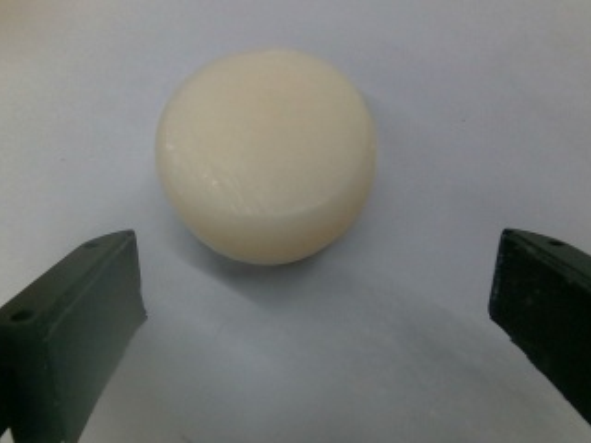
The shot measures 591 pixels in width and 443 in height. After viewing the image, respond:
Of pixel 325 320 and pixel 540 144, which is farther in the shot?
pixel 540 144

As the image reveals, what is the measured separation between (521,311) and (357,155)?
0.056 meters

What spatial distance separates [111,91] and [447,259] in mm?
145

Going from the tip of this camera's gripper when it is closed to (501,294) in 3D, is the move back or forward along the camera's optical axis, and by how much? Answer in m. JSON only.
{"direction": "back", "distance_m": 0.021}

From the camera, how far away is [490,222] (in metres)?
0.142

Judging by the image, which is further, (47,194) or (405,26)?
(405,26)

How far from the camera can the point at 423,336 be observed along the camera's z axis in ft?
0.425

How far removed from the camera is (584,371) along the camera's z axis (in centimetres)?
7.1

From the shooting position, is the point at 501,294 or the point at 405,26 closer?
the point at 501,294

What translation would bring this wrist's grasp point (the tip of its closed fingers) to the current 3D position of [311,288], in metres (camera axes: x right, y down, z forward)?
(0.001, 0.016, 0.022)

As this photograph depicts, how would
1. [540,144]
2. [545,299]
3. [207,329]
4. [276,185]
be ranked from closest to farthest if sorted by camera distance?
[545,299]
[276,185]
[207,329]
[540,144]

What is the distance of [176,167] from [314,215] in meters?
0.041

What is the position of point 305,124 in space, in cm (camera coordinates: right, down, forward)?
(0.3, -2.8, 11.4)

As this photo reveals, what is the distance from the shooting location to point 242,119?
0.115 metres

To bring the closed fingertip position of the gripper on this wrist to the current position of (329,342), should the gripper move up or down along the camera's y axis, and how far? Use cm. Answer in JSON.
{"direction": "down", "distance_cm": 3.2}

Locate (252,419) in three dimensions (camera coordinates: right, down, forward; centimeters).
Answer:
(-1.3, 6.0, 12.1)

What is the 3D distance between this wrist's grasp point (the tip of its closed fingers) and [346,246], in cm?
3.0

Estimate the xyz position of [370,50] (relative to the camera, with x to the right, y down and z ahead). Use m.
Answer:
(0.031, -0.071, 0.168)

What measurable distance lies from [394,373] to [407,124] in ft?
0.297

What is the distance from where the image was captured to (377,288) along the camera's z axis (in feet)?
0.441

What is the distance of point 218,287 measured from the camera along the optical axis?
13.5 cm

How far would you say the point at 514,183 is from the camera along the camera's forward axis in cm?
14.7

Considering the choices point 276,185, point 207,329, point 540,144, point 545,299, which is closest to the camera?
point 545,299

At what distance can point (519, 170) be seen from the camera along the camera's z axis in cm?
14.9

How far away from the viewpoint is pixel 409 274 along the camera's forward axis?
0.136 m

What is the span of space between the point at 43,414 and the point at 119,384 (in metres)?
0.070

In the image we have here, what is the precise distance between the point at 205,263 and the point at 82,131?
7.5cm
